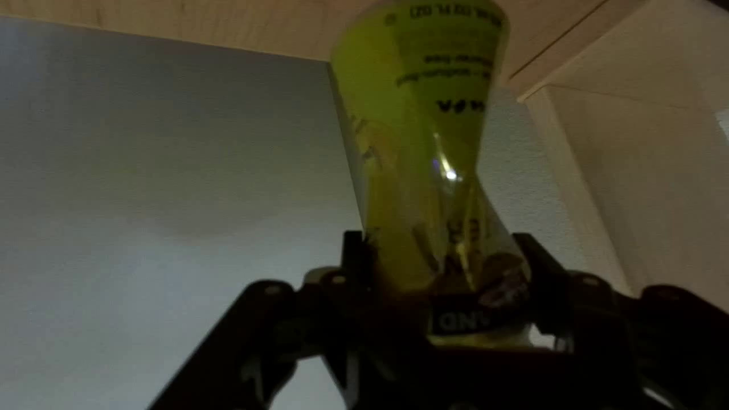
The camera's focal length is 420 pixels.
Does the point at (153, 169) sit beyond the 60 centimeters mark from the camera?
nope
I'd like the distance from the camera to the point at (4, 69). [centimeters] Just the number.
41.2
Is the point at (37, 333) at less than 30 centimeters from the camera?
nope
